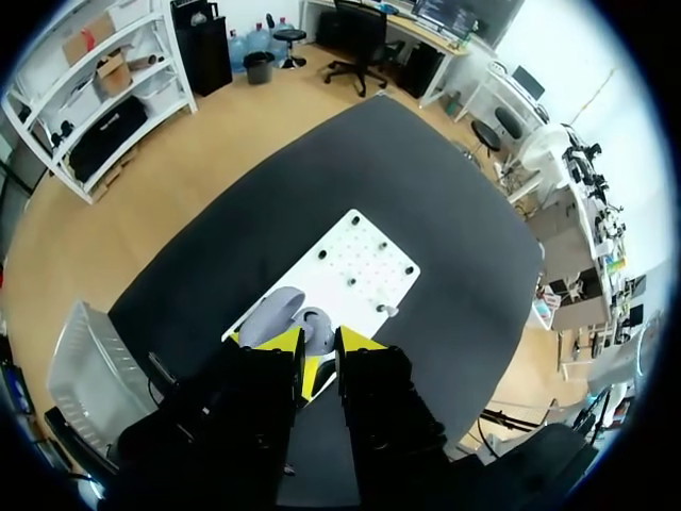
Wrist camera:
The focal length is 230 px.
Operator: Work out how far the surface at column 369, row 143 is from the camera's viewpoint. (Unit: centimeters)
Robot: 44.0 cm
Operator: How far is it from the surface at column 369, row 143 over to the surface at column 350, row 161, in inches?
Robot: 3.0 in
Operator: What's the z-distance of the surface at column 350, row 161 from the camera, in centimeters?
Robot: 41.6 cm
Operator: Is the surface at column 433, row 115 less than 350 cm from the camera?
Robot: yep
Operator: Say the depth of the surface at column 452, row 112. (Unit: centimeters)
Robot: 174.6 cm
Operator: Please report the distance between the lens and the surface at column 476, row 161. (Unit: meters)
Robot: 1.566 m
